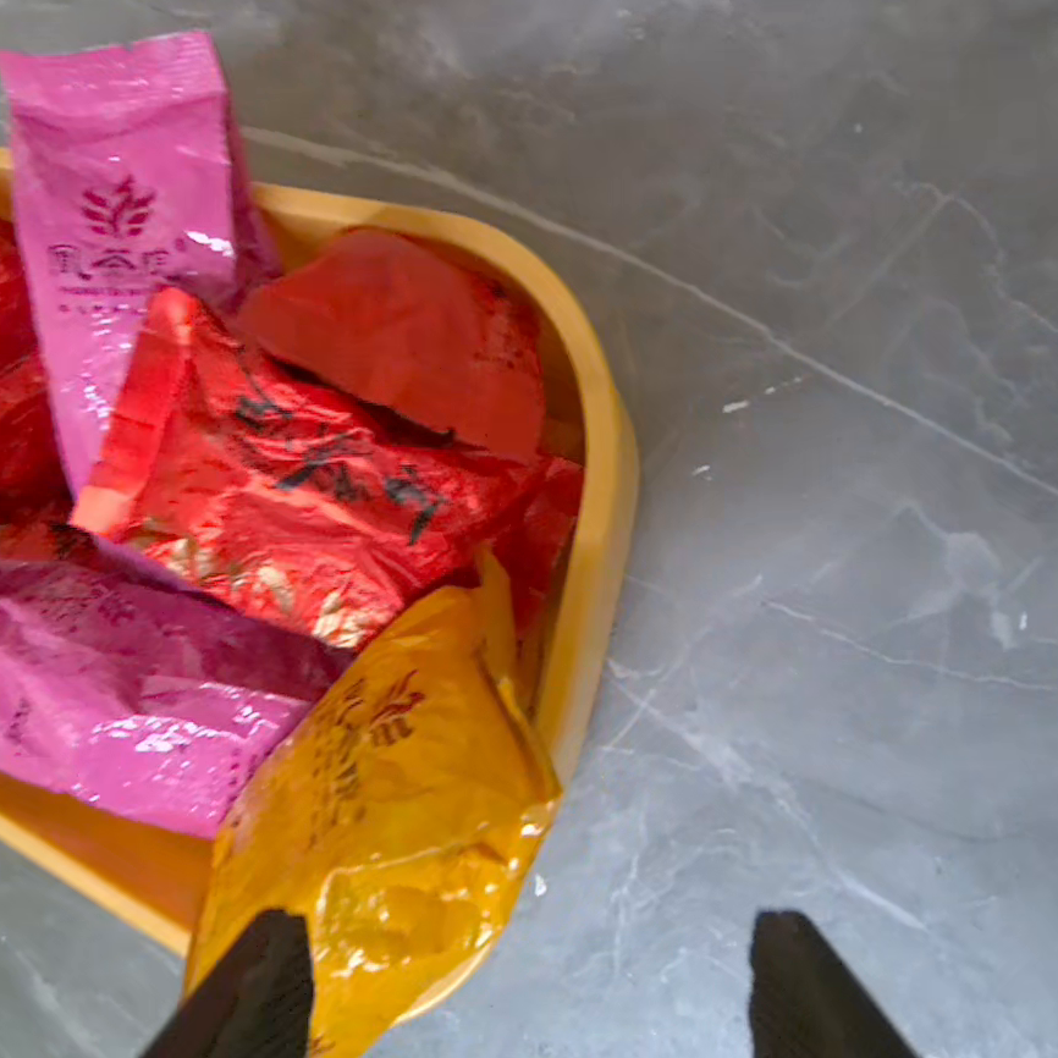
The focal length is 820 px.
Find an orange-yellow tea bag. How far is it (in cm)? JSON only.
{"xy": [396, 809], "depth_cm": 13.5}
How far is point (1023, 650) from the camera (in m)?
0.19
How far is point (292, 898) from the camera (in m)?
0.14
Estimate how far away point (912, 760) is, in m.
0.20
